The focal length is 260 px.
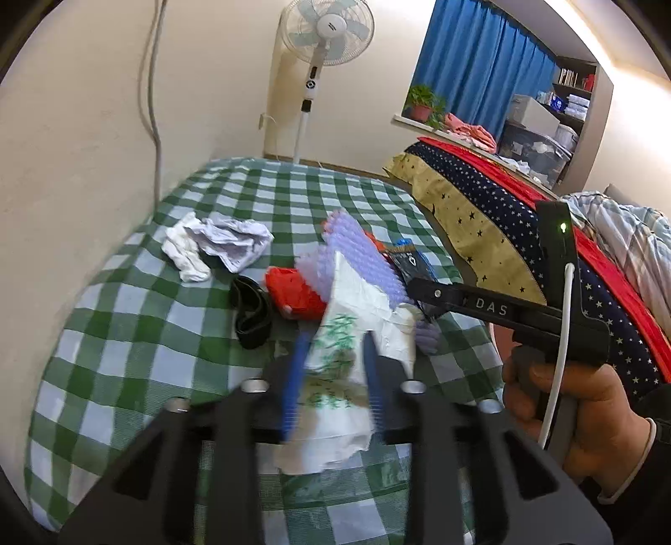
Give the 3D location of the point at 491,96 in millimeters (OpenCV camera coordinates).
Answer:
(1482, -1694, 1685)

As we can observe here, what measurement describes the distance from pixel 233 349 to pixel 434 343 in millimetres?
187

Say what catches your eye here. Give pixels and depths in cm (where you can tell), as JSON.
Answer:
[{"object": "lilac foam sheet", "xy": [357, 256], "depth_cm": 18.6}, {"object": "orange plastic bag", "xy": [294, 289], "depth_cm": 23.0}, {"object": "green-checked tabletop", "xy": [126, 319], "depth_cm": 16.2}, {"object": "crumpled white paper bag", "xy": [352, 319], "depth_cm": 13.7}, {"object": "black band", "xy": [252, 315]}]

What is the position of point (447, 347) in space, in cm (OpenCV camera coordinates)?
(11.7, 7.7, 24.6)

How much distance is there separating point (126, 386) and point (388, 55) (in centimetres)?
172.4

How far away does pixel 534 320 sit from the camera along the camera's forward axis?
12.1 cm

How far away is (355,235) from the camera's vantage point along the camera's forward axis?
194 millimetres

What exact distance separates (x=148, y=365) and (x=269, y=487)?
121 mm

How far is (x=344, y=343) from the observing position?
126mm

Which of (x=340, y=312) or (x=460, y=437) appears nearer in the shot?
(x=460, y=437)

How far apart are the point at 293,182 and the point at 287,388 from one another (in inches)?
18.66

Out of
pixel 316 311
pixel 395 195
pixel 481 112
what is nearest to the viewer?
pixel 316 311

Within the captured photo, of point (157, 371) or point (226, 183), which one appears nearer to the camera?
point (157, 371)

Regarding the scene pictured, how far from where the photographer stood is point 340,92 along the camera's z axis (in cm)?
122.6

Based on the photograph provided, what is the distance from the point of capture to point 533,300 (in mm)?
417

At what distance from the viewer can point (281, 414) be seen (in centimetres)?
7.0

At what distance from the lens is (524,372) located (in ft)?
0.455

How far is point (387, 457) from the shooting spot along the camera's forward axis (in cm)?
15.2
